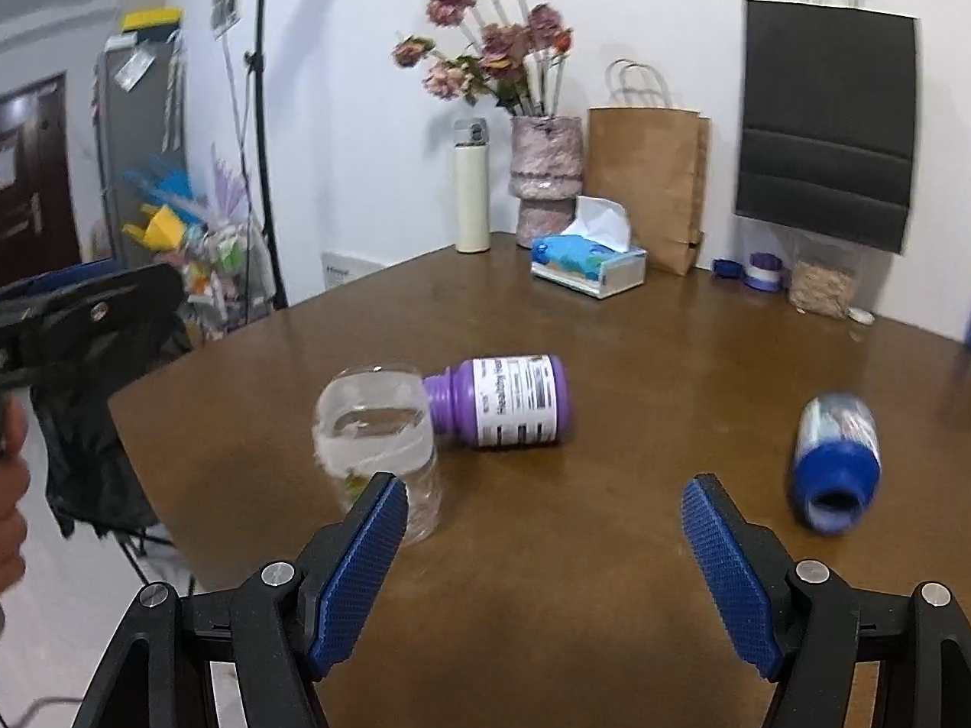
1. in the frame, does the brown paper bag at <648, 156> sit left or right of the purple bottle?
Right
2. Would getting the purple bottle to the brown paper bag at <648, 156> involve moving it closer to the camera or farther from the camera?
Farther
3. With the gripper camera view in mind, would the tissue box at <580, 263> be wider than 5 cm? True or false?
True
4. the spot where the tissue box at <580, 263> is: what camera-relative move (left/right, up/down, forward/back) gets the brown paper bag at <648, 156> there? Give it in centimetres. No need to be exact.
12 cm to the left, 19 cm down, 8 cm back
5. In the image, going from the tissue box at <580, 263> to the purple bottle, is the direction up or down?
Down
